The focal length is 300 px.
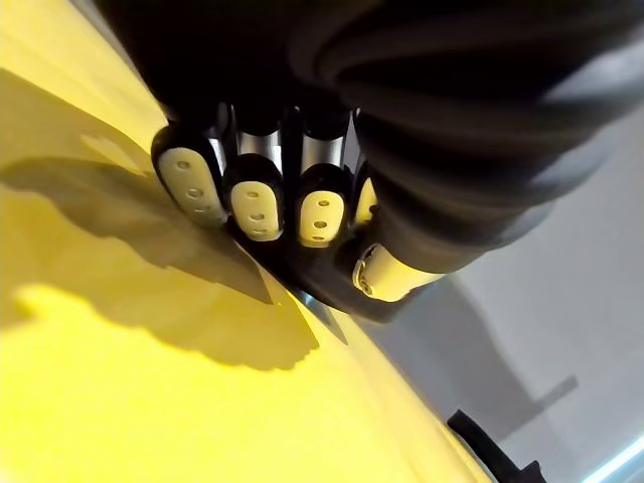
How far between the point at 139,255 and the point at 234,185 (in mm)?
37

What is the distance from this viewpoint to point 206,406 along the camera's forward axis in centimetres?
7.5

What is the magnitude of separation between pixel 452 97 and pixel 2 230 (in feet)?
0.307

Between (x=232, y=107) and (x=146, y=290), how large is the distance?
6.4 centimetres

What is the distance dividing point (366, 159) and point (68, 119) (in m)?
0.128

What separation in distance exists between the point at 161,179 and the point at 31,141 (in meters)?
0.035

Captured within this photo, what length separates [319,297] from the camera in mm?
146

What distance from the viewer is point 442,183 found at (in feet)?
0.204

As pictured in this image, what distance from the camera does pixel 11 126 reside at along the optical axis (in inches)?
3.00

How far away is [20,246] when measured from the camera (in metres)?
0.065

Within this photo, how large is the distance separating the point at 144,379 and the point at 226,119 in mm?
80

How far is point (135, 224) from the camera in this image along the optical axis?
10.2 centimetres

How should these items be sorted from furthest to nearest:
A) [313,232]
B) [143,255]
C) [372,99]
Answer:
[313,232]
[143,255]
[372,99]

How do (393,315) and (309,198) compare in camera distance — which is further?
(393,315)

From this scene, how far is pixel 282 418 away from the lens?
9.5 centimetres

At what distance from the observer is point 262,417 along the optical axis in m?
0.087

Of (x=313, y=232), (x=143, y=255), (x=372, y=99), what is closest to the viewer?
(x=372, y=99)

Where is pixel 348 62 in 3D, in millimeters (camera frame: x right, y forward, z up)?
(4, 60, 38)

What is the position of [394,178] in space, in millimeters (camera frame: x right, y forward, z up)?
(15, 71, 18)

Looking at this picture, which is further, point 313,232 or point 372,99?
point 313,232

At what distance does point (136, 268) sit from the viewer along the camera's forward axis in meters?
0.088

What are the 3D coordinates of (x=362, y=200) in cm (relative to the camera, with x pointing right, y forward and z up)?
(1.1, 9.8, 1.7)

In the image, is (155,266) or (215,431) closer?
(215,431)
